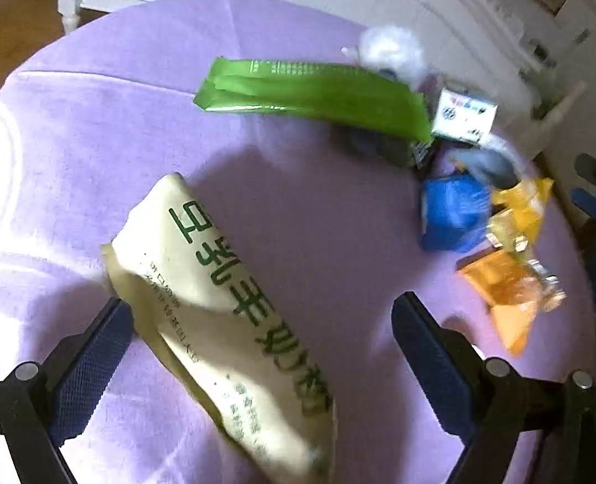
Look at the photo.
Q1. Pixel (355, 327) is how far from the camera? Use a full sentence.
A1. Pixel (355, 327) has a depth from the camera of 12.2 centimeters.

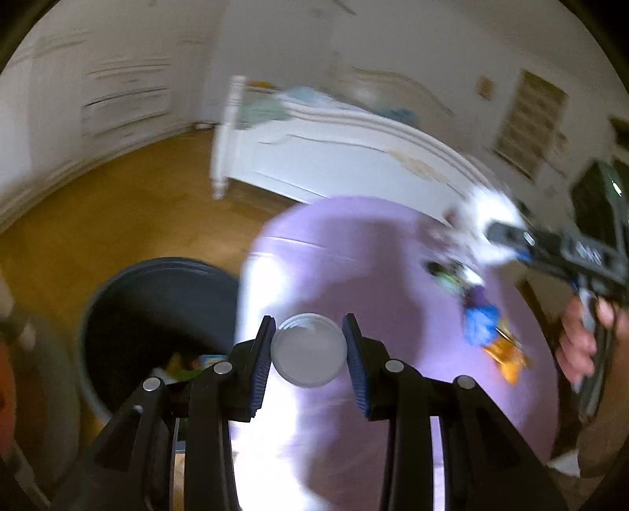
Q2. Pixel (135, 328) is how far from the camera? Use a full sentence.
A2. Pixel (135, 328) has a depth from the camera of 31.7 centimeters.

